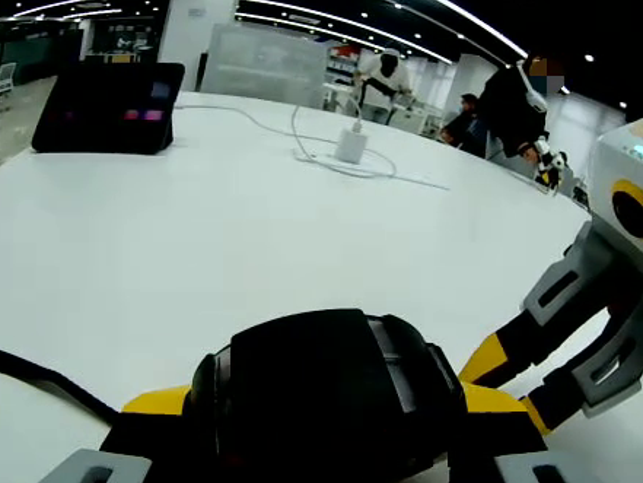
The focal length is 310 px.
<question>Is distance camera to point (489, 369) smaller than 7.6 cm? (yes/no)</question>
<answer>no</answer>
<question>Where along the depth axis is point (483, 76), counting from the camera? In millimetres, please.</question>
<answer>4771 mm</answer>
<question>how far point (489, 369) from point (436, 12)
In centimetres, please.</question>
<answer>544.0 cm</answer>
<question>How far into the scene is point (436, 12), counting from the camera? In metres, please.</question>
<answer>3.684 m</answer>
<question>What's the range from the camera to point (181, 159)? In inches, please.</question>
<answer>14.4 in</answer>
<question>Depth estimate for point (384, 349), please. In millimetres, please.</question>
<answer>75 mm</answer>
